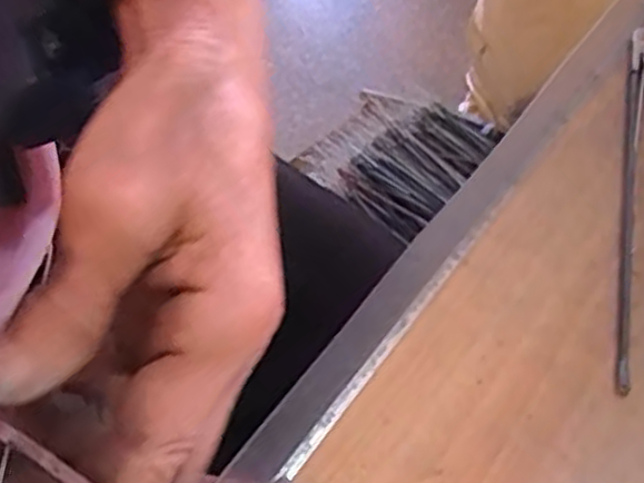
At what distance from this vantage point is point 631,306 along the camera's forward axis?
10.00 inches

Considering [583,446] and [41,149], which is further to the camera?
[41,149]

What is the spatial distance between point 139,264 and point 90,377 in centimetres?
5.7

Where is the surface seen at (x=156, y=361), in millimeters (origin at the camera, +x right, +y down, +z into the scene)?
(-40, 29, 191)

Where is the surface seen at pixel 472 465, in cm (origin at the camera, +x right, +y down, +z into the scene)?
(4.3, 6.4, 22.6)

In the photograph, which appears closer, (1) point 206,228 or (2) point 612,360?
(1) point 206,228

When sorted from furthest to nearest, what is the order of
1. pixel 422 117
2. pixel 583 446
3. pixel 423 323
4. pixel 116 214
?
pixel 422 117, pixel 423 323, pixel 583 446, pixel 116 214

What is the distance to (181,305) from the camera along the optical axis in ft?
0.63

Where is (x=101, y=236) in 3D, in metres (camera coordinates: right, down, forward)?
(-0.055, -0.001, 0.194)

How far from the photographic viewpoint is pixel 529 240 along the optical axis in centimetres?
27.1

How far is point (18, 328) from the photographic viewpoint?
7.83 inches

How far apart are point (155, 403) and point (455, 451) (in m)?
0.09

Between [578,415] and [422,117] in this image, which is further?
[422,117]

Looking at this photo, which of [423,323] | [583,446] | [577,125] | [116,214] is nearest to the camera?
[116,214]

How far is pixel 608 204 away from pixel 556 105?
0.170ft

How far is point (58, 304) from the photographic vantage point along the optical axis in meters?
0.20

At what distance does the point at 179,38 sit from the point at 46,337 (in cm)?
9.0

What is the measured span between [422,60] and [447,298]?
1.09 m

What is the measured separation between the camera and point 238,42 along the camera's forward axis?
0.23 metres

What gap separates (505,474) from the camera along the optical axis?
224 mm

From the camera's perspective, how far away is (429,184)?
35.25 inches

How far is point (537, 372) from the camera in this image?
0.24m

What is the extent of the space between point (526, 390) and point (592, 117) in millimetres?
123
